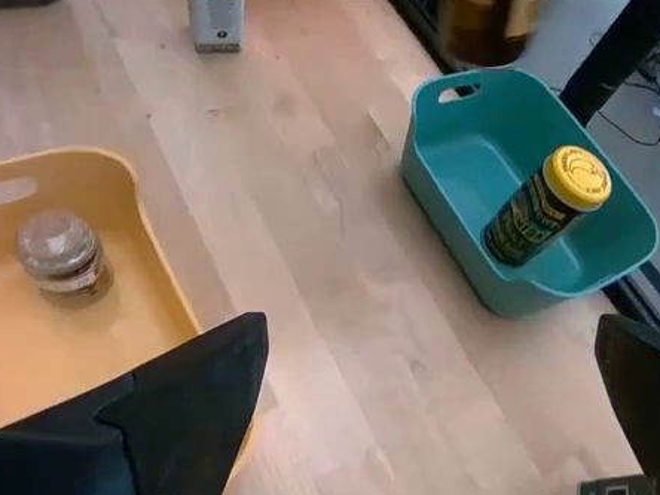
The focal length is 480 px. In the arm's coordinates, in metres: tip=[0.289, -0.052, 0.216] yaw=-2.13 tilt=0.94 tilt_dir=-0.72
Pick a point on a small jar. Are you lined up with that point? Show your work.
Small jar: pixel (61, 253)
Going straight down, the gripper lands at: (322, 467)
Gap right in the picture ≈ -0.156 m
Gap up in the picture ≈ 0.091 m
Picture right, in the arm's axes = (cos(yaw), sin(yaw)) = (cos(-2.13), sin(-2.13)) = (-0.531, -0.848)
Picture up, in the arm's axes = (-sin(yaw), cos(yaw)) = (0.848, -0.531)
Move = gap right × picture right + gap up × picture up = -0.156 × (-0.531, -0.848) + 0.091 × (0.848, -0.531) = (0.160, 0.084) m
Goal = tip + move = (0.289, -0.052) + (0.160, 0.084) = (0.449, 0.032) m
Length of the move = √(0.160² + 0.084²) = 0.181 m
Lined up (within 0.02 m)? 0.181 ≥ 0.02, so no
